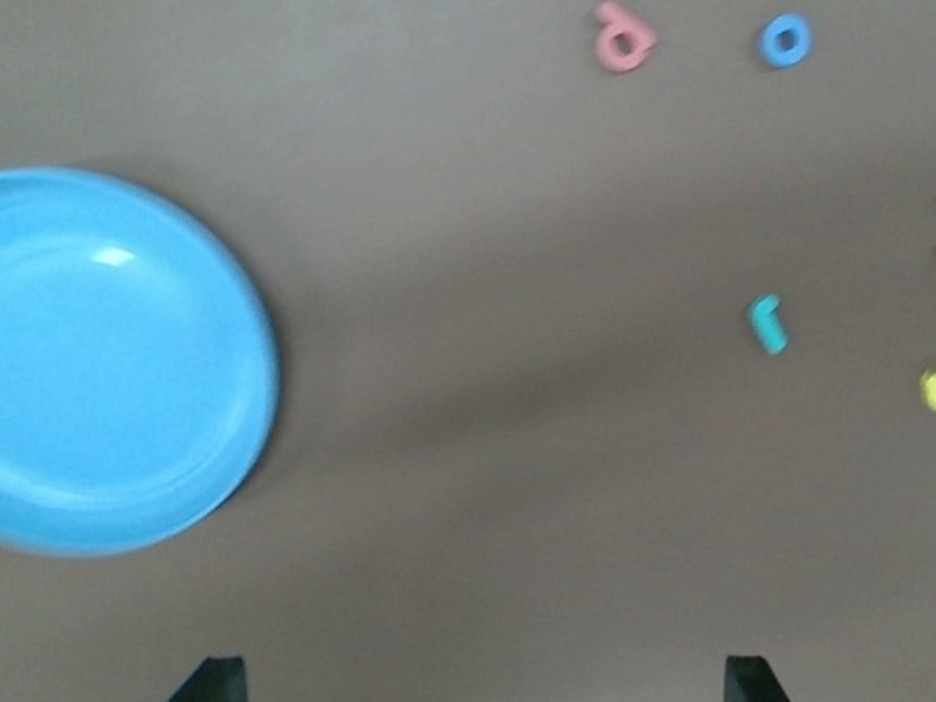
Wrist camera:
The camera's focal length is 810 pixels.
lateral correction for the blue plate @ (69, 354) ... left by 232 millimeters
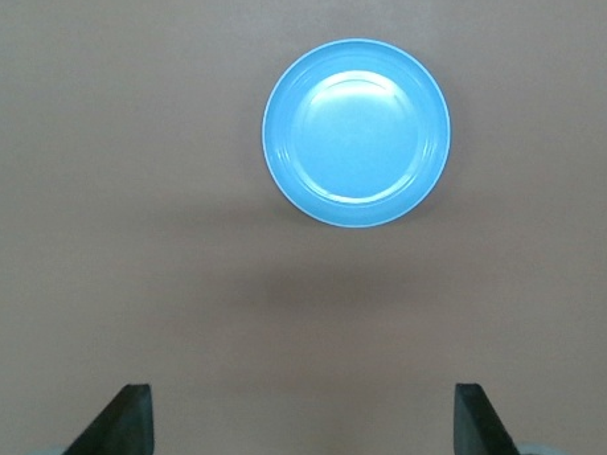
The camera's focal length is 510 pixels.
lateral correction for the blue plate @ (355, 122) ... right by 29 millimeters
